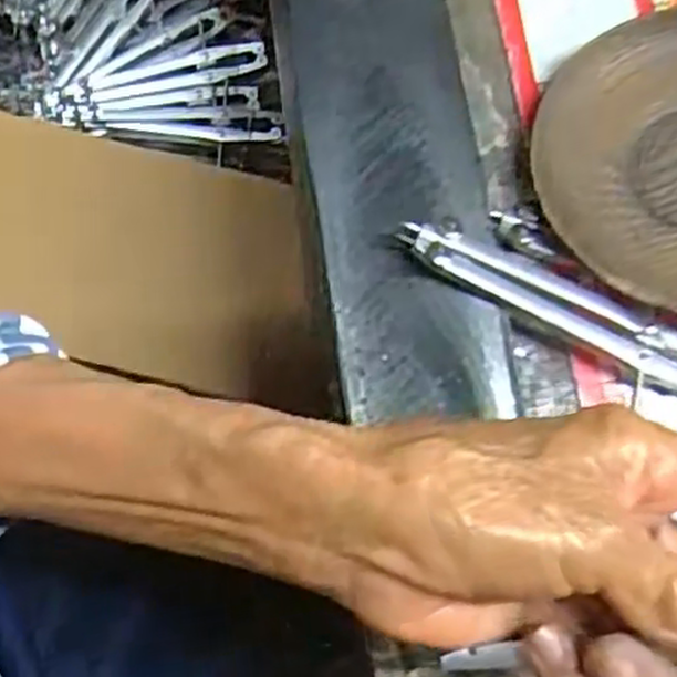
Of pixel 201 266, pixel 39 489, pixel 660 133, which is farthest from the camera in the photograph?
pixel 201 266

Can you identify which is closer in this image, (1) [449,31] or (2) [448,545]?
(2) [448,545]

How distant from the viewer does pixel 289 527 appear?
207 millimetres

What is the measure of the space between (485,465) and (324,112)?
0.165 metres

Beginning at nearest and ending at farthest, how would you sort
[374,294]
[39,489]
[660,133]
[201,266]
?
[39,489], [374,294], [660,133], [201,266]

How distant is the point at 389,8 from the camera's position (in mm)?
324

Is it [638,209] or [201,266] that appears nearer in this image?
[638,209]

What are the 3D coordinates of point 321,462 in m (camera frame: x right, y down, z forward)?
(-0.004, 0.028, 0.202)

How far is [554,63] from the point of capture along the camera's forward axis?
33.9 centimetres

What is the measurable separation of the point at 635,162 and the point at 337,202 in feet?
0.359

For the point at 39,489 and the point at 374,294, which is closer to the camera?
the point at 39,489

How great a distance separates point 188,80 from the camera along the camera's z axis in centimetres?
54.6

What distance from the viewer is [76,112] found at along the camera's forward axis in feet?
1.802

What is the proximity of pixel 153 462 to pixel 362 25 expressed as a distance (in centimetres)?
18.7

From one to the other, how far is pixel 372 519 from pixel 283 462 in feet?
0.077

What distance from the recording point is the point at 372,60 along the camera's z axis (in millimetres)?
317

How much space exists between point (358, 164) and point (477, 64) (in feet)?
0.222

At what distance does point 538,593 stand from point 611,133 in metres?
0.189

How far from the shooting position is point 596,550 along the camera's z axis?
0.644 feet

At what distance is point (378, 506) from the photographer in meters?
0.198

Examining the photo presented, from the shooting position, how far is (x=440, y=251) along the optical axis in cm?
29.2

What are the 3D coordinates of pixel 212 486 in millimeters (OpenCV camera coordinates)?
(-30, 35, 212)

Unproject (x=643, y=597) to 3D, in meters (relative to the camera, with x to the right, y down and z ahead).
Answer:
(0.068, 0.058, 0.206)
